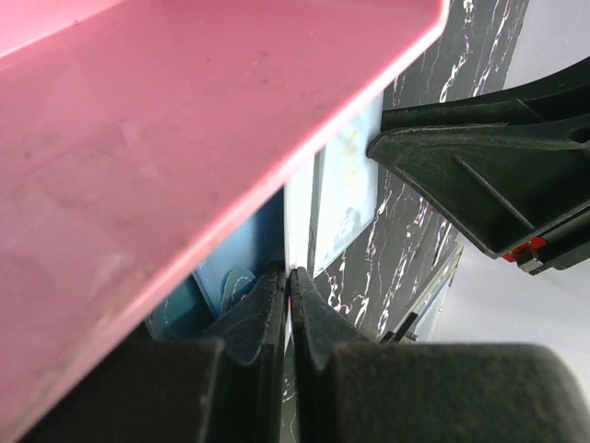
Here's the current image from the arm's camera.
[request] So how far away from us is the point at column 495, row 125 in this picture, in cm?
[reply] I'd estimate 17.4 cm.
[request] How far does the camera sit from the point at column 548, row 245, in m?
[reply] About 0.186 m.
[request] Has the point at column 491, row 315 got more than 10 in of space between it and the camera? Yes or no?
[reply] Yes.
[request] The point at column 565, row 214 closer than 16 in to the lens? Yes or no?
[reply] Yes.
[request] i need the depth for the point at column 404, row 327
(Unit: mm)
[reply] About 526 mm from the camera.
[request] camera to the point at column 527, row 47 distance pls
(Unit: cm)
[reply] Approximately 49.6 cm.
